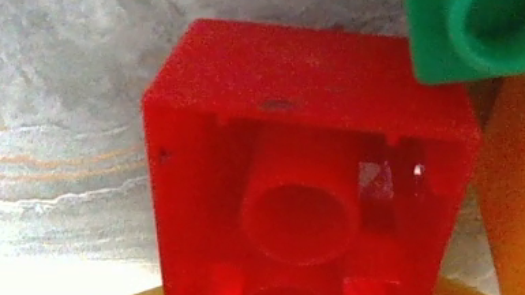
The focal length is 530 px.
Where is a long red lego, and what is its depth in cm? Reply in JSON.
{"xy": [310, 168], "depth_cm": 5.6}
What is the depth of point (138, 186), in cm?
9.0
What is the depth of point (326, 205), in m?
0.063
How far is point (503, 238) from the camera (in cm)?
6.1
